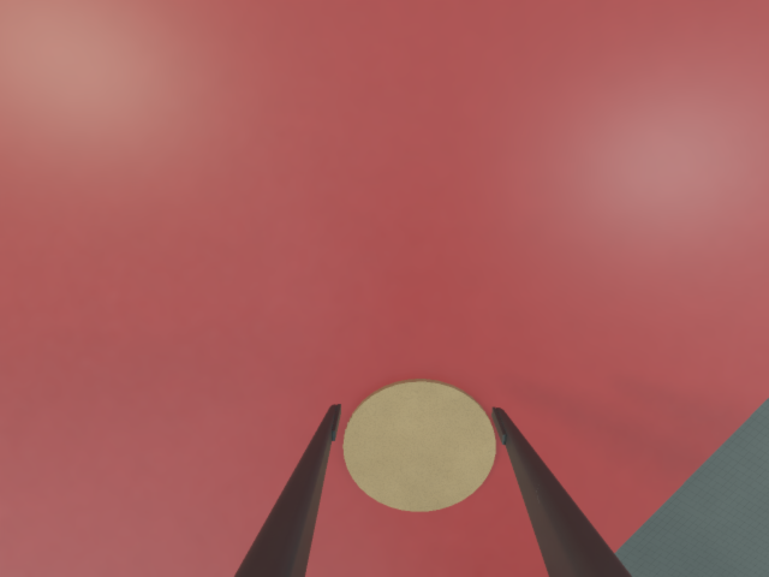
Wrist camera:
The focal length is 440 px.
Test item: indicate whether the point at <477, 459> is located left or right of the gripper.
right

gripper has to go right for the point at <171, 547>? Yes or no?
no

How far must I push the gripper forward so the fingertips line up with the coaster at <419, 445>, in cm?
10

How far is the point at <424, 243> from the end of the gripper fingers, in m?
0.11

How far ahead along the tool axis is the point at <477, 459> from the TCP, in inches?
4

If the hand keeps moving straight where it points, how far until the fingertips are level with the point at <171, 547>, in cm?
10

